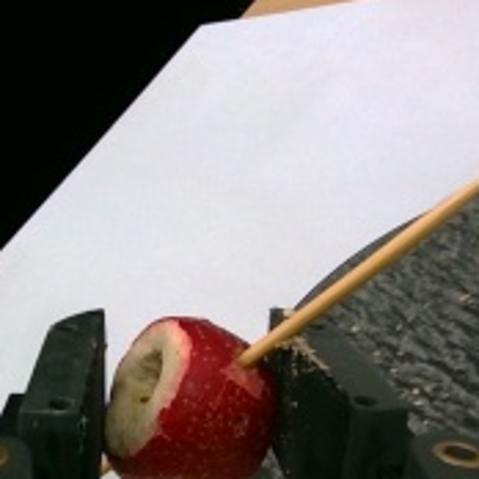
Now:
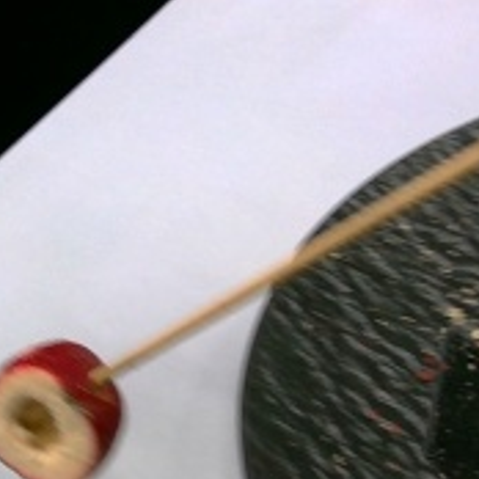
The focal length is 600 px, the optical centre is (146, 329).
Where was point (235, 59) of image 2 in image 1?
[204, 147]
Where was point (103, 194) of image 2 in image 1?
[89, 289]
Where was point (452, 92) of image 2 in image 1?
[400, 178]
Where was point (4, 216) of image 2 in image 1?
[1, 314]
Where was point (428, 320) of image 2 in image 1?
hidden
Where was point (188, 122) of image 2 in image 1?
[164, 214]
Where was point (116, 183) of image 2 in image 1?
[101, 278]
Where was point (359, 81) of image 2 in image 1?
[316, 168]
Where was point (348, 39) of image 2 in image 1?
[304, 126]
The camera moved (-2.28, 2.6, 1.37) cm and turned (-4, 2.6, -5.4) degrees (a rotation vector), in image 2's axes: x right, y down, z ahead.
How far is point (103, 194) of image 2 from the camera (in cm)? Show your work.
Match in image 1: (89, 289)
Lens distortion: small
With the camera's turn undone = (89, 289) rotated by (4, -2.6, 5.4) degrees = (67, 240)
Shift in y = 240 - 194 = 46 px
Pixels from centre = 240 - 329 = -89 px
Depth = (focal length × move down - pixels from centre × move ahead) / shift = (600 × 2.6 - (-89) × 1.37) / 46 = (1560 - (-121.93)) / 46 = 1681.93 / 46 = 36.6 cm
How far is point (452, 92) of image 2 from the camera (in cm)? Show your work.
Match in image 1: (400, 178)
Lens distortion: small
With the camera's turn undone = (400, 178) rotated by (4, -2.6, 5.4) degrees = (388, 159)
Shift in y = 159 - 92 = 67 px
Pixels from centre = 159 - 329 = -170 px
Depth = (focal length × move down - pixels from centre × move ahead) / shift = (600 × 2.6 - (-170) × 1.37) / 67 = (1560 - (-232.9)) / 67 = 1792.9 / 67 = 26.8 cm
